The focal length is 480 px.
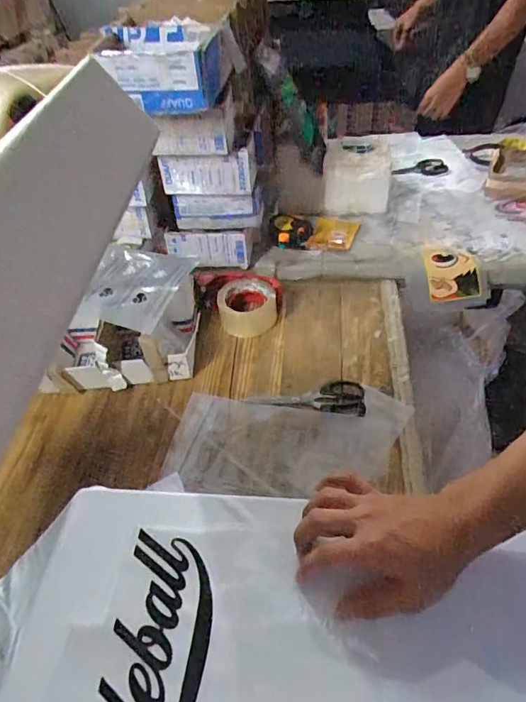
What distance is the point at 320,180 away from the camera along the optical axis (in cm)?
100.3

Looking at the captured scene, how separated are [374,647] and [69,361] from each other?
24.93 inches

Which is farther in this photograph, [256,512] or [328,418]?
[328,418]

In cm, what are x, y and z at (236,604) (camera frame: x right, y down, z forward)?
(-2.3, 22.2, 42.0)

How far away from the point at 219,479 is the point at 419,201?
2.612 ft

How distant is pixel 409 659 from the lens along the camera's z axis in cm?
39.2

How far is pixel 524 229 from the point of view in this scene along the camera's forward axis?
0.99m

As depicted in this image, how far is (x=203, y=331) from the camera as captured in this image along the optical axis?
84.1 cm

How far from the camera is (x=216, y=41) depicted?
0.66m

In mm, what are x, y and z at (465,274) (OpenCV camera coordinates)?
(384, -145, 913)

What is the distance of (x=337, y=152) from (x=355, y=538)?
2.791ft

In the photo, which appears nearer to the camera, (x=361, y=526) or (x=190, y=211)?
(x=361, y=526)

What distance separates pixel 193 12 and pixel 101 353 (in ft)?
1.86

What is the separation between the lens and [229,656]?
393 mm

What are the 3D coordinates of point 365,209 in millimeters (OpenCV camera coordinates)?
(216, -299, 1013)

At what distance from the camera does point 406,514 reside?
401mm

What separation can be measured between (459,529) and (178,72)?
23.66 inches

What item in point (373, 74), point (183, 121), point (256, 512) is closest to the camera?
point (256, 512)

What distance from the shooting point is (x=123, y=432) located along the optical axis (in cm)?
72.0

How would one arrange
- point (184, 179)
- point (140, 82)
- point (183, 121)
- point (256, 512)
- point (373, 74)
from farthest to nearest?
point (373, 74) → point (184, 179) → point (183, 121) → point (140, 82) → point (256, 512)

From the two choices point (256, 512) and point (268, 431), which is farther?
point (268, 431)

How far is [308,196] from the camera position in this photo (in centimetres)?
103.7

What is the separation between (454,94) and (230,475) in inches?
48.51
